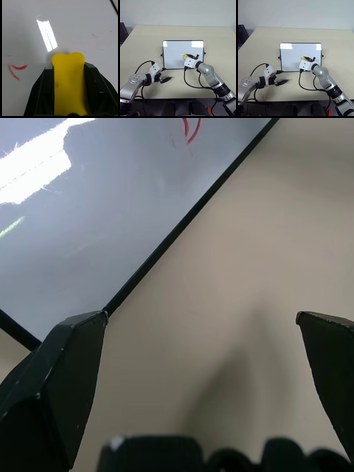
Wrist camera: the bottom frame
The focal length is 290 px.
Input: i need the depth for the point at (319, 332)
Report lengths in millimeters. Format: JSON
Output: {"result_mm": 91}
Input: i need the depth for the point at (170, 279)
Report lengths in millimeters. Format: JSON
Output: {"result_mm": 157}
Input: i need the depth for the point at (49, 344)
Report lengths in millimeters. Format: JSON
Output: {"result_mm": 70}
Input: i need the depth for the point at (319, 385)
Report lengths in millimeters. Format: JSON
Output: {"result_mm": 89}
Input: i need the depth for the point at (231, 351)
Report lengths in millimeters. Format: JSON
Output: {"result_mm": 137}
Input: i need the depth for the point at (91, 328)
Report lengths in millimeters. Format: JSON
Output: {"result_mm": 87}
